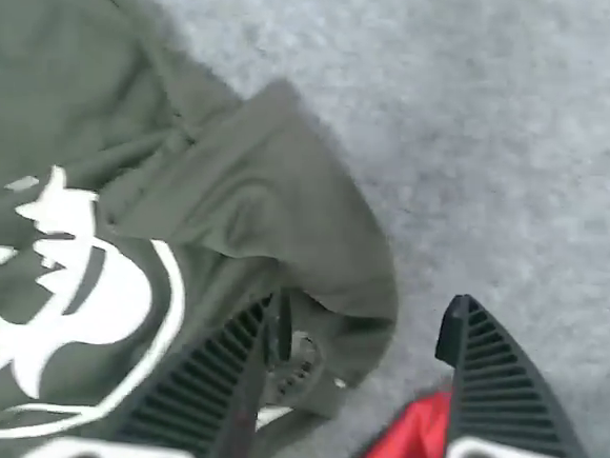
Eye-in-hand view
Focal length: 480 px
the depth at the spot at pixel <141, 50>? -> 19.8 cm
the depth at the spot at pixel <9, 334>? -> 18.4 cm
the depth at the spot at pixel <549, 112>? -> 23.6 cm
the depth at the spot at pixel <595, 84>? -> 24.0 cm
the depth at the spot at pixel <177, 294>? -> 18.8 cm
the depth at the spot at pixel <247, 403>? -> 10.0 cm
